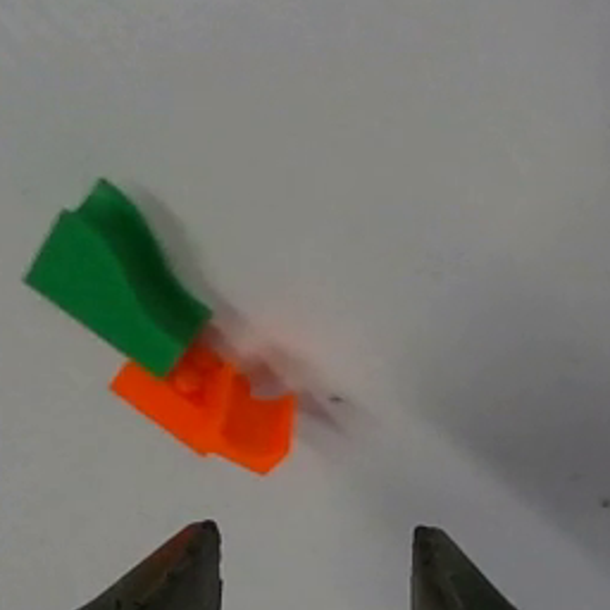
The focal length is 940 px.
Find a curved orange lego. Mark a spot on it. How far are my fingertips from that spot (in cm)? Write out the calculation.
Where the fingertips would meet: pixel (312, 545), depth ~ 14.9 cm
Curved orange lego: pixel (201, 403), depth ~ 18.1 cm
Forward = object depth - fingertip depth = 18.1 - 14.9 = 3.2 cm
Right of the fingertips ~ -2.3 cm
Down from the fingertips ~ -2.3 cm
Straight-line distance = sqrt(forward**2 + right**2 + down**2) = sqrt(3.2**2 + (-2.3)**2 + (-2.3)**2) = 4.6 cm
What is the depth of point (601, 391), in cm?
17.3
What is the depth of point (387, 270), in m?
0.169
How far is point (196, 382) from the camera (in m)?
0.183
